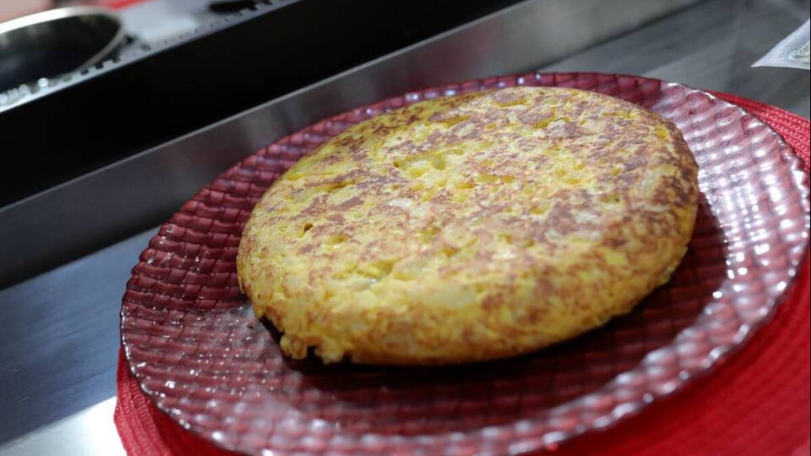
**please estimate depth for the spanish potato omelette at pixel 470,227**
roughly 609 millimetres

**Check the photo: how much farther is pixel 139,77 than pixel 411,176?**
roughly 107 millimetres

**Report the depth value at pixel 480,263.**
roughly 587 millimetres

**How far apart, point to point, are pixel 139,77 and the spanish potato omelette at pixel 470,227?**
roughly 262 millimetres

**i need the depth for pixel 655,296**
roughly 596 millimetres

